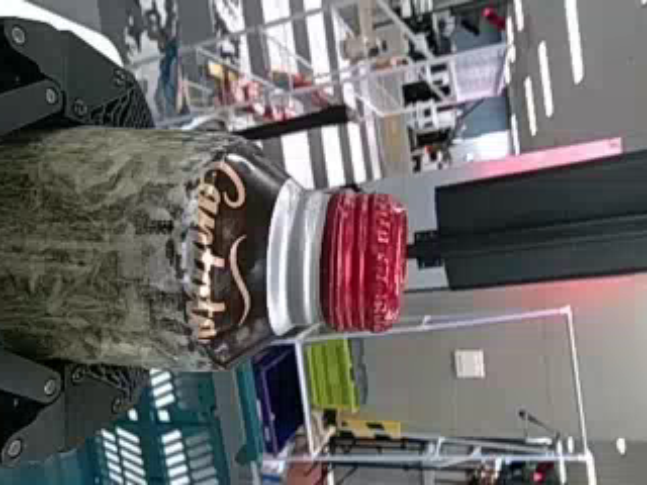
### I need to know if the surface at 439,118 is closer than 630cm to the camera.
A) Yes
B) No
B) No

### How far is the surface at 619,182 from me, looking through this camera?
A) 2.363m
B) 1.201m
B) 1.201m

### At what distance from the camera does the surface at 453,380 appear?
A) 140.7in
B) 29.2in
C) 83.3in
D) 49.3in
C) 83.3in

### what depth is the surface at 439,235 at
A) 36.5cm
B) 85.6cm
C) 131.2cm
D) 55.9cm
C) 131.2cm

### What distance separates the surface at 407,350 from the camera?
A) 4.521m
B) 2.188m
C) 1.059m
B) 2.188m

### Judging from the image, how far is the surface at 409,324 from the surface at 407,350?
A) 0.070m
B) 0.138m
B) 0.138m

